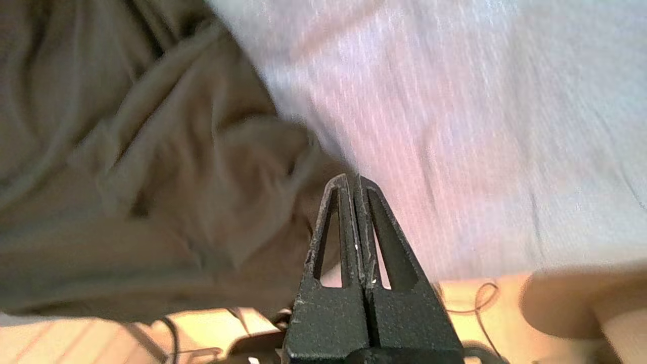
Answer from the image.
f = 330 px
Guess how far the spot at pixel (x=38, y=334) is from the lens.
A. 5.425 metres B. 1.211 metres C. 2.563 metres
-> B
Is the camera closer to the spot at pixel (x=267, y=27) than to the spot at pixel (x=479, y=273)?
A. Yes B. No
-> A
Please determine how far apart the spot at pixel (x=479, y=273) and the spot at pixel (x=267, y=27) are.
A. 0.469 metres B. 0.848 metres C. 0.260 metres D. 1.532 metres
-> C
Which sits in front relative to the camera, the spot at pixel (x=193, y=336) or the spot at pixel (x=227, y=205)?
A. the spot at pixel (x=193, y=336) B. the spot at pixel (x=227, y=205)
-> B
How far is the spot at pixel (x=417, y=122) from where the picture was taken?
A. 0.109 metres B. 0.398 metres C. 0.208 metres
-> C
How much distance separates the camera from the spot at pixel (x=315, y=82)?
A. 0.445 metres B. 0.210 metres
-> B
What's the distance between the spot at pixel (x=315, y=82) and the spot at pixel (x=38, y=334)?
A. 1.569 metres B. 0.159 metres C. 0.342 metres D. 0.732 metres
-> A
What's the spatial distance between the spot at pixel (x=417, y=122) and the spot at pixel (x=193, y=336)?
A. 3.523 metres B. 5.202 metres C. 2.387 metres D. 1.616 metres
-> D
